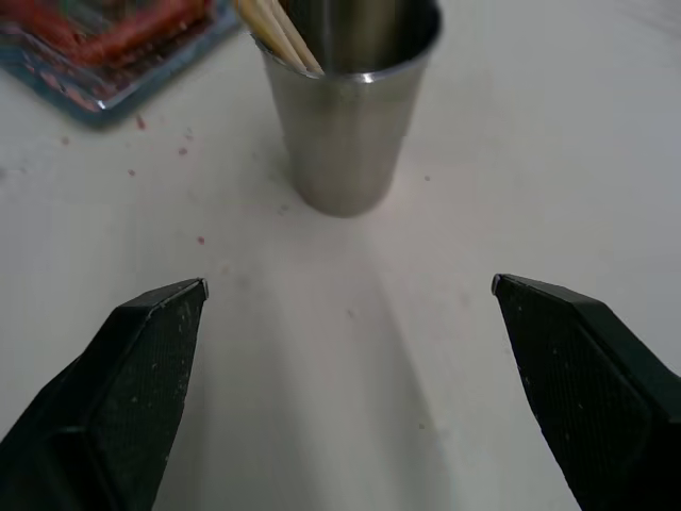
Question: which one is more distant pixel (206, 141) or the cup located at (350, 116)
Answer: pixel (206, 141)

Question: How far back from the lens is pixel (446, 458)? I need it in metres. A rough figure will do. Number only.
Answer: 0.16

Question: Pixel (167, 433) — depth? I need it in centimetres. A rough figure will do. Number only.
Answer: 8

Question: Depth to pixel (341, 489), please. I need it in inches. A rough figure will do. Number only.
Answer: 6

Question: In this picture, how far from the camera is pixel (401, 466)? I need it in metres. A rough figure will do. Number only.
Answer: 0.16

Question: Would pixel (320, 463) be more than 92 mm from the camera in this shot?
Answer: Yes

